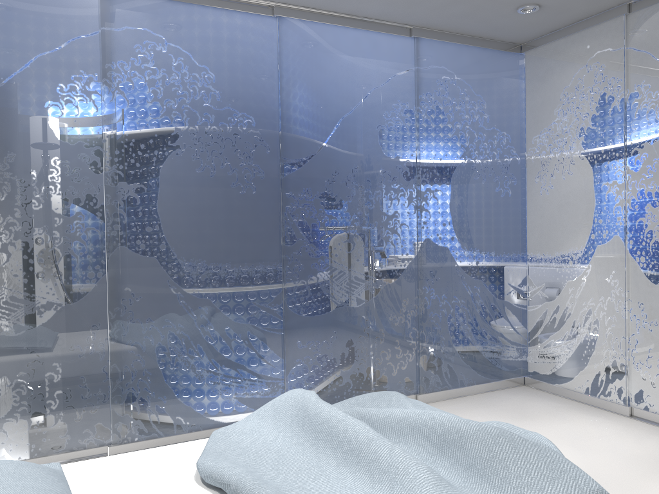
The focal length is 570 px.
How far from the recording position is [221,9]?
11.6ft

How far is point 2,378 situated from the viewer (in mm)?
3054

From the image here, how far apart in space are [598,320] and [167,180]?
3.06m

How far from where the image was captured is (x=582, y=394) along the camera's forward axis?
4.14 metres

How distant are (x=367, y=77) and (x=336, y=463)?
2.78m

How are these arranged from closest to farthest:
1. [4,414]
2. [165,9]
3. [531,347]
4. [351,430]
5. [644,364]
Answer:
[351,430], [4,414], [165,9], [644,364], [531,347]

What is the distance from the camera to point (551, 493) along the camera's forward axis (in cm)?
170

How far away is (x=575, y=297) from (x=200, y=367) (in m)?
2.70

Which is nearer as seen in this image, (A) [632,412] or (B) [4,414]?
(B) [4,414]

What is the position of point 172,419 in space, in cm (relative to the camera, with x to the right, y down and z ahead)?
(-94, 104, 344)

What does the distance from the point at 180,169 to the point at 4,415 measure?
165 centimetres

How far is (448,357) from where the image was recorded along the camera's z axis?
4302mm

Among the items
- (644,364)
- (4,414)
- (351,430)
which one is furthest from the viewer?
(644,364)

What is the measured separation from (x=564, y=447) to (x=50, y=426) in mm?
2922

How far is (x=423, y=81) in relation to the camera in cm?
416

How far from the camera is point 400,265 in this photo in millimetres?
4122

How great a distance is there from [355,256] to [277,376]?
966mm

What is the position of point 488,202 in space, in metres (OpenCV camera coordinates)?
(1.24, -0.35, 4.45)

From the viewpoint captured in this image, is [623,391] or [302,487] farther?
[623,391]

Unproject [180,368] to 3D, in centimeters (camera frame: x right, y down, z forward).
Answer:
(-90, 74, 345)

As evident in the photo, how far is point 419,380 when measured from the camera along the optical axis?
4195 mm

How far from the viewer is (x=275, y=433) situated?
2.33 metres

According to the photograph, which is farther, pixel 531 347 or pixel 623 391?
pixel 531 347
